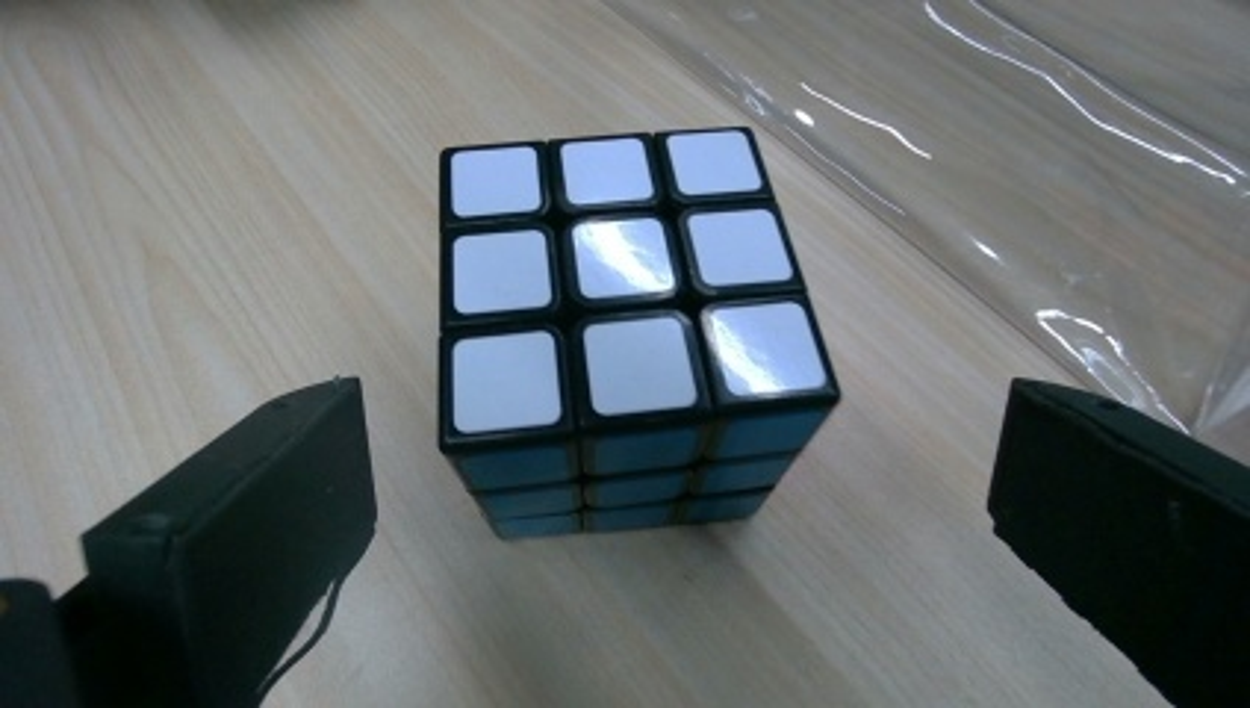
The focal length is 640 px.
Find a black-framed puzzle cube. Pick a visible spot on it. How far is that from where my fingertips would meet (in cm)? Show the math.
Where the fingertips would meet: pixel (674, 391), depth ≈ 11.2 cm
Black-framed puzzle cube: pixel (641, 384), depth ≈ 8.9 cm
Ahead = object depth − fingertip depth = 8.9 − 11.2 = -2.3 cm
Right of the fingertips ≈ -0.6 cm
Down from the fingertips ≈ -0.2 cm
Straight-line distance = √(ahead² + right² + down²) = √((-2.3)² + (-0.6)² + (-0.2)²) = 2.4 cm
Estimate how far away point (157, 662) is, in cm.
5.4
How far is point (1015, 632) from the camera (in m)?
0.13
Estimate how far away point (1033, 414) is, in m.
0.08
